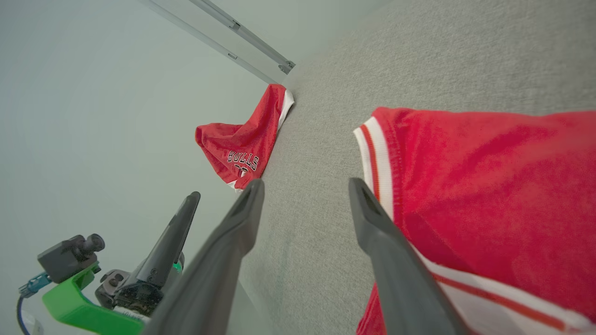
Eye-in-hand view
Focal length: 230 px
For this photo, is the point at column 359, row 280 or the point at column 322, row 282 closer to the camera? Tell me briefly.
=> The closer one is the point at column 359, row 280.
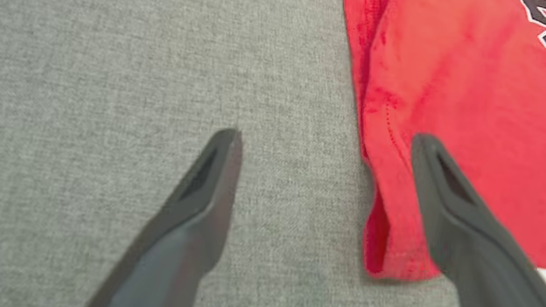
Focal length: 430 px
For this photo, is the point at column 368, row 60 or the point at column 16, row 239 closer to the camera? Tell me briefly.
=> The closer one is the point at column 16, row 239.
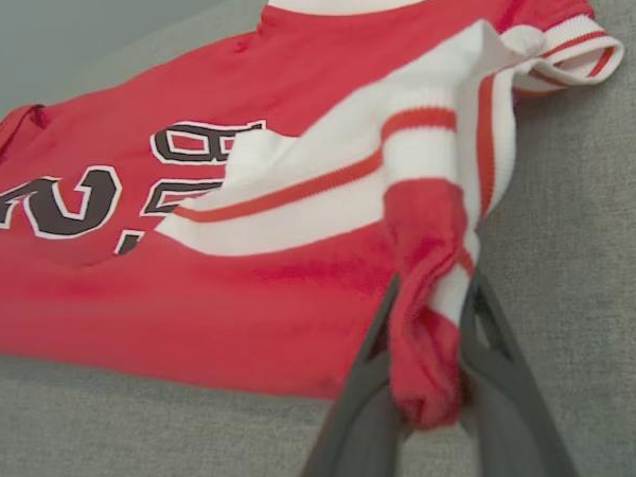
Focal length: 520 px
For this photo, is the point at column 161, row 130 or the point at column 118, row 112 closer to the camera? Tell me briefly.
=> The closer one is the point at column 161, row 130.
